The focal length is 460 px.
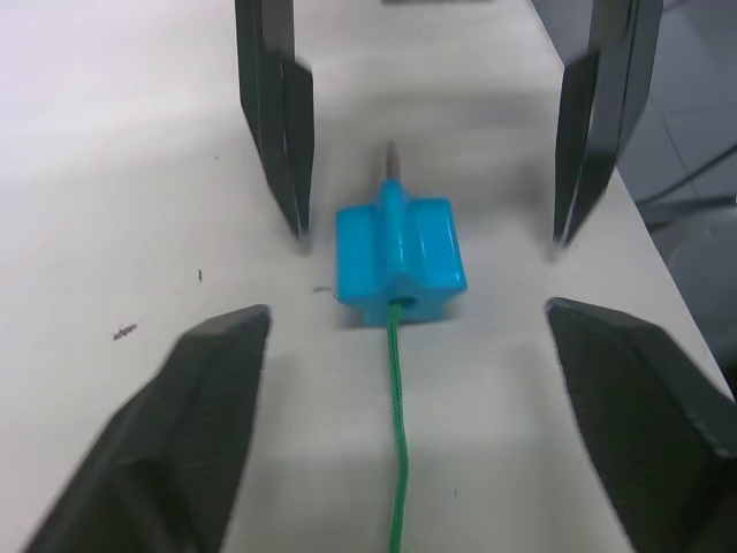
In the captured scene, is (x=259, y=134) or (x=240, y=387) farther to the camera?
(x=259, y=134)

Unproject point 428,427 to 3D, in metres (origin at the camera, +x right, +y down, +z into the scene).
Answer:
(0.015, 0.039, 0.114)

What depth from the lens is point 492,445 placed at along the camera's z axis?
0.359 feet

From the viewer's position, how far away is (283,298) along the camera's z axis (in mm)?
135

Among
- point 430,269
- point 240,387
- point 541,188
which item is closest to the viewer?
point 240,387

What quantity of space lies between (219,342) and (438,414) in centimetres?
6.4

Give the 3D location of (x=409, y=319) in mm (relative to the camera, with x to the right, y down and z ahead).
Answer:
(11, 12, 126)

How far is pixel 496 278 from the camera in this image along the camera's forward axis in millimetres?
133

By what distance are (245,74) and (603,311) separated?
10.5 centimetres

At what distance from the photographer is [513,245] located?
139mm

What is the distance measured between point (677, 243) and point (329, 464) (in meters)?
0.277

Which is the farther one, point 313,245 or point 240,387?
point 313,245

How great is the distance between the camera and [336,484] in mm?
109

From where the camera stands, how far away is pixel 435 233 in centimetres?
11.7

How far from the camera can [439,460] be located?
0.360 feet

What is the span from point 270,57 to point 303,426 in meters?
0.096

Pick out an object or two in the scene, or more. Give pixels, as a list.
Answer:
- green lace (401, 438)

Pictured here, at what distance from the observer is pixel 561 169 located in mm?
127
